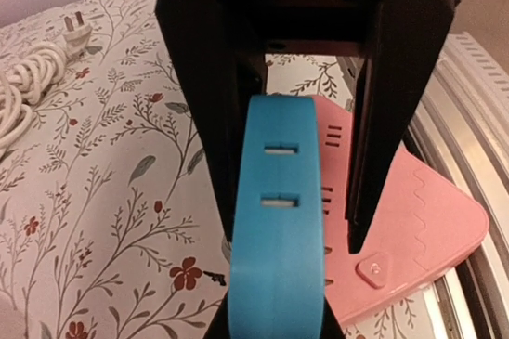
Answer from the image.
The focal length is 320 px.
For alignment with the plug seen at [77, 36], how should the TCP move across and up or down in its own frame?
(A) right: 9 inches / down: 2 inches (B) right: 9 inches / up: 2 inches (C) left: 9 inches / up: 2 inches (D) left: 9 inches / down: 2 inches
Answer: C
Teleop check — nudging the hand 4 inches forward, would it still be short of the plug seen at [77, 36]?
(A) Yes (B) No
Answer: A
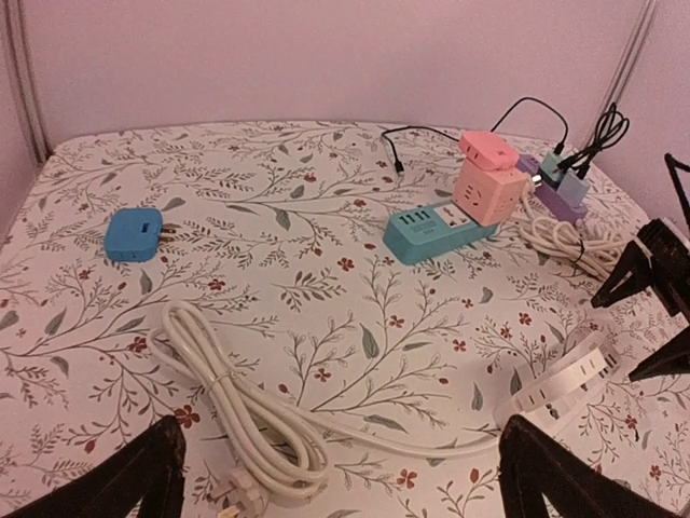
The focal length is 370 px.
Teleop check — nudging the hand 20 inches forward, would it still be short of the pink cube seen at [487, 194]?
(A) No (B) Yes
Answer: A
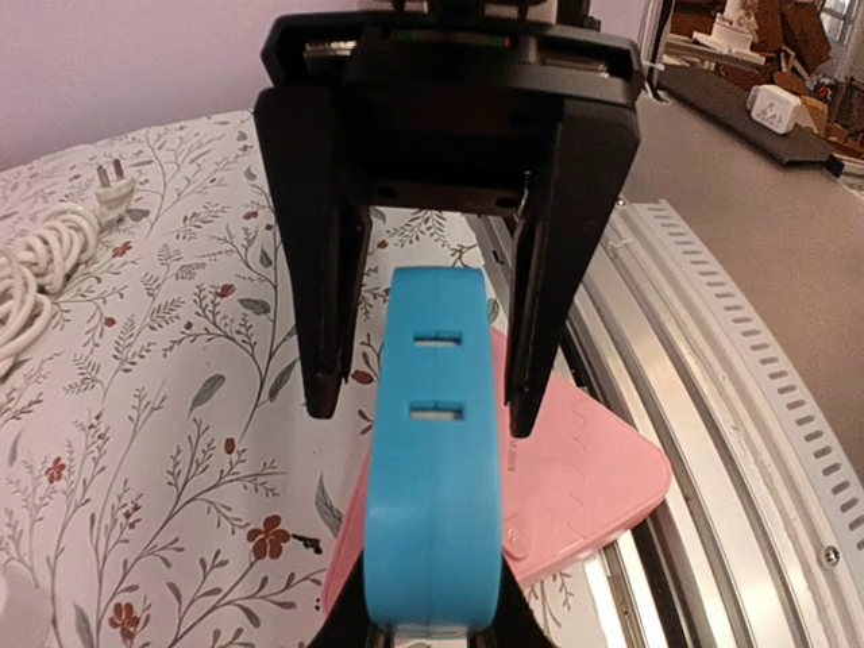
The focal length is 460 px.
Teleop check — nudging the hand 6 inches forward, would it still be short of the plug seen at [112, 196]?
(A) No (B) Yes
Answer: B
